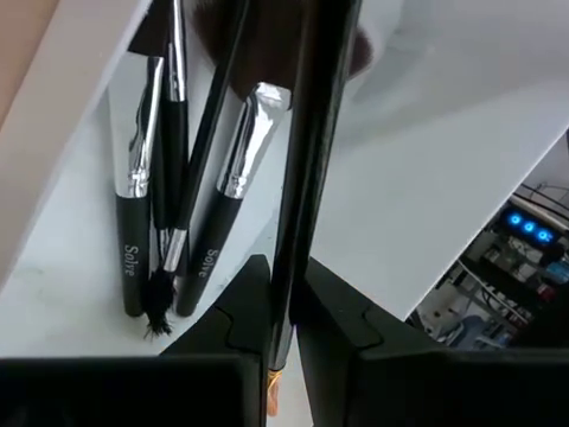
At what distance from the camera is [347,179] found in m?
0.18

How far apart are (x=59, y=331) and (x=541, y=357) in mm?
175

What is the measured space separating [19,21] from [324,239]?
13.7 centimetres

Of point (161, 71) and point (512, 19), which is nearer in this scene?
point (161, 71)

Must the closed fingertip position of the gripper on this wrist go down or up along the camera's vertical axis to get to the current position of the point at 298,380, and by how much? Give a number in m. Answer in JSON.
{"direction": "down", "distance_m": 0.054}

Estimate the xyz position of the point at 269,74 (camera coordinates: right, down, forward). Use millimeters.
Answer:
(-5, -49, 135)

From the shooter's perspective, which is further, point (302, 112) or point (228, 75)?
point (228, 75)

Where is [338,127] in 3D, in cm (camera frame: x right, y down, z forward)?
(2.6, -4.2, 19.2)

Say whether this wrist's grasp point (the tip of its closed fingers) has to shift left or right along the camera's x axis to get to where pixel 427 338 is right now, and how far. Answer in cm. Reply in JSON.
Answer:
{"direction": "right", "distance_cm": 2.1}

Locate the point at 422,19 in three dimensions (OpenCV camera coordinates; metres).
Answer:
(0.054, -0.076, 0.156)

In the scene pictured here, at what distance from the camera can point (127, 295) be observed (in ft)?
0.51

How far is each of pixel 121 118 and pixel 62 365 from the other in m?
0.09

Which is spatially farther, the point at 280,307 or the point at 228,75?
the point at 228,75

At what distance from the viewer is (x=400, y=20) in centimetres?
16.3

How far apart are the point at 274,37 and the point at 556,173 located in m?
4.86

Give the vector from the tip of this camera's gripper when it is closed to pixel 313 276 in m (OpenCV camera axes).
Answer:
(0.005, -0.003, -0.020)

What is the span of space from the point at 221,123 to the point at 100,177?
49mm

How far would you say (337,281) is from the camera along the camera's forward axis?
0.09 metres

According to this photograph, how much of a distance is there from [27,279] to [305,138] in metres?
0.13

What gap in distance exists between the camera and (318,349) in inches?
3.08

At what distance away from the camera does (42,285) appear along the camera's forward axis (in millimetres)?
141

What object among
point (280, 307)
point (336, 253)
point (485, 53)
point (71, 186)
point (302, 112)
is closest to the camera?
point (302, 112)

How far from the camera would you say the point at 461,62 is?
15.6cm

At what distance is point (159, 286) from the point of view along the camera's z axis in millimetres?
159

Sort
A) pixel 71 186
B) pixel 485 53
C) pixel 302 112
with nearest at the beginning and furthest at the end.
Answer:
pixel 302 112, pixel 71 186, pixel 485 53

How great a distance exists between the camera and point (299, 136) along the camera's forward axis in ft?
0.22

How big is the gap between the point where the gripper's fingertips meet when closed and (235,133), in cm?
6.7
